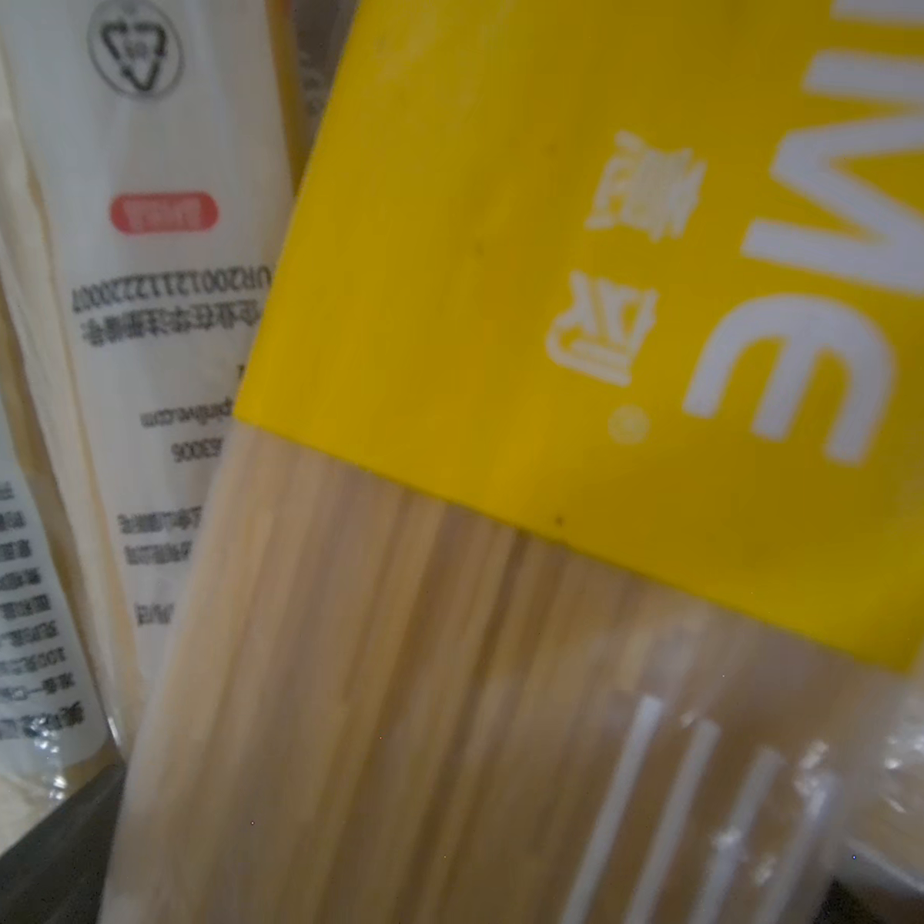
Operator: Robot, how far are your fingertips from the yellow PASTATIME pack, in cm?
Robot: 10.0 cm
